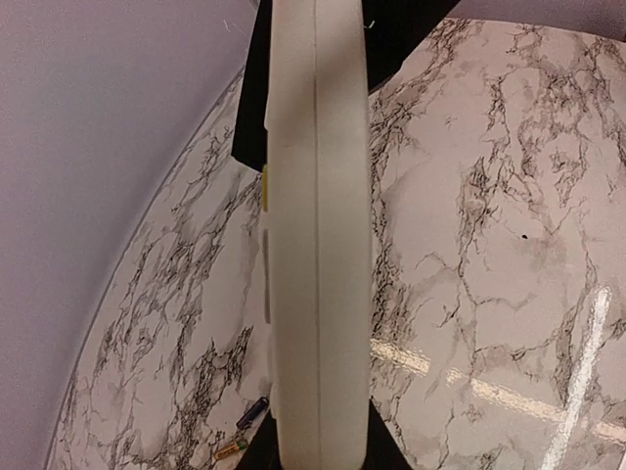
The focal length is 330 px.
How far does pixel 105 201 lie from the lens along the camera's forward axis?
49.2 cm

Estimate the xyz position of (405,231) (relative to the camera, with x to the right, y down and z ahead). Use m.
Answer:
(0.085, -0.010, 0.319)

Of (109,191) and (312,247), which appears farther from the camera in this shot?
(109,191)

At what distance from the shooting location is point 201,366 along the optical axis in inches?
13.71

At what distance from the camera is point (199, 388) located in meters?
0.338

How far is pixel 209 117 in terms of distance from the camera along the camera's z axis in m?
0.573

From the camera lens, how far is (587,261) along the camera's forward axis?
9.00 inches

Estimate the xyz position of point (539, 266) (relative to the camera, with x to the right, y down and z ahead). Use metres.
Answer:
(0.196, 0.022, 0.249)

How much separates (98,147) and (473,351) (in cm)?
59.9

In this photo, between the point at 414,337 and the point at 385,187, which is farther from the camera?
the point at 385,187

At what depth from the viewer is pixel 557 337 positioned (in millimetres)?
218

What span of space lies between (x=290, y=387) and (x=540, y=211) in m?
0.305

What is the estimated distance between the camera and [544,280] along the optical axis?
0.794 ft

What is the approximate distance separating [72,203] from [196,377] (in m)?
0.360

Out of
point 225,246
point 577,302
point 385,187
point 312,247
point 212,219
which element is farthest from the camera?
point 212,219

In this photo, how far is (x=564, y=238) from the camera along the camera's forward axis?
247mm

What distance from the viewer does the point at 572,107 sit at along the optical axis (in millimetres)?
290

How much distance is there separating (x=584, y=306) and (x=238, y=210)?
16.06 inches

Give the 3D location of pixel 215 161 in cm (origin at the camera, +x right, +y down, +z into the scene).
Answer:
(-16.5, -12.9, 50.0)

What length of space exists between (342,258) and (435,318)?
24.3cm

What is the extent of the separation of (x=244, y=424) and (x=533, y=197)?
363mm

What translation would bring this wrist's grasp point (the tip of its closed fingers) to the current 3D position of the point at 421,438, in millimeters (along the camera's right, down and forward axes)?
(83, 109, 139)

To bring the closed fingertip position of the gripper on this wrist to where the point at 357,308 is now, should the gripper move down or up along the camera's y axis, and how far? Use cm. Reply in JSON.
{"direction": "up", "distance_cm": 4.1}

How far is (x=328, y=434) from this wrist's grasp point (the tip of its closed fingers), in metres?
0.035

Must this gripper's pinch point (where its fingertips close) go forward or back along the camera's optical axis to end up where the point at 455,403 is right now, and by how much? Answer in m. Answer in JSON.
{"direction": "forward", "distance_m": 0.141}

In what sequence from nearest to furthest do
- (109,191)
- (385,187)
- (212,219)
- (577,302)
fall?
1. (577,302)
2. (385,187)
3. (212,219)
4. (109,191)

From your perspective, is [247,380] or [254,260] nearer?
[247,380]
